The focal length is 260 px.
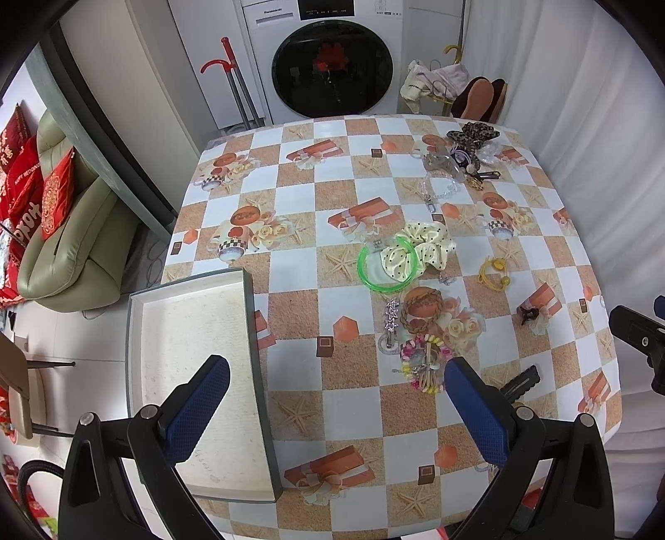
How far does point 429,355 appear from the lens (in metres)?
0.285

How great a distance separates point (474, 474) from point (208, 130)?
1339 mm

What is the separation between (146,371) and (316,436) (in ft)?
0.887

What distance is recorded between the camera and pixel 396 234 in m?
0.347

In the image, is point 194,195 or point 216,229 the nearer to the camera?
point 216,229

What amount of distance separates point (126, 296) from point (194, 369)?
1.141 metres

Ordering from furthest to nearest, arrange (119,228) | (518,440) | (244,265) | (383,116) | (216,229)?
(119,228)
(383,116)
(216,229)
(244,265)
(518,440)

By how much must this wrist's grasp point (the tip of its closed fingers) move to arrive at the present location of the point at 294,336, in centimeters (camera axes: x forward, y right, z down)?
(18.5, -5.2, 3.2)

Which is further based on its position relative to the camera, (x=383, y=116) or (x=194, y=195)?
(x=383, y=116)

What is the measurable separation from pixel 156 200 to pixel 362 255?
3.452 feet

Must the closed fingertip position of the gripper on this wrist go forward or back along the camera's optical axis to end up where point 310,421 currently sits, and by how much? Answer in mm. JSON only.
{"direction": "forward", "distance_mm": 142}

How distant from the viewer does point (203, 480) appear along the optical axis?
23.4 centimetres

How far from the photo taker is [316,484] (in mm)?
238

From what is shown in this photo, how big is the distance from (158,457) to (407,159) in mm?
509

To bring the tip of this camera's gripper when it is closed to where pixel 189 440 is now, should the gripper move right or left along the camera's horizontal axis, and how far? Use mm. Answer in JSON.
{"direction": "left", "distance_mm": 52}

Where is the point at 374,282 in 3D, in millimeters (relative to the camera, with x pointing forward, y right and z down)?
(337, 52, -2)

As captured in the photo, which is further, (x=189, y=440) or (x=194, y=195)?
(x=194, y=195)

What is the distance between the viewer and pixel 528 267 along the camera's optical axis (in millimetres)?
329

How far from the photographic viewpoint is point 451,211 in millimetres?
376

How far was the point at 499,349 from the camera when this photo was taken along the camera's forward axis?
0.938ft

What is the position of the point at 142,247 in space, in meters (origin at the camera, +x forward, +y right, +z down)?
(1.111, -1.064, -0.202)

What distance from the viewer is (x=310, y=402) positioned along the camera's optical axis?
28.2 centimetres

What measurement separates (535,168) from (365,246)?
19.02 inches

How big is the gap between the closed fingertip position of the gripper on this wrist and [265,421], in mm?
193

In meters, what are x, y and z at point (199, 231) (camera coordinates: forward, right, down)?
(0.395, -0.237, -0.092)

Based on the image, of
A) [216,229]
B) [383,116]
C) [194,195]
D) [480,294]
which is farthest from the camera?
[383,116]

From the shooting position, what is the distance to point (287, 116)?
97.9cm
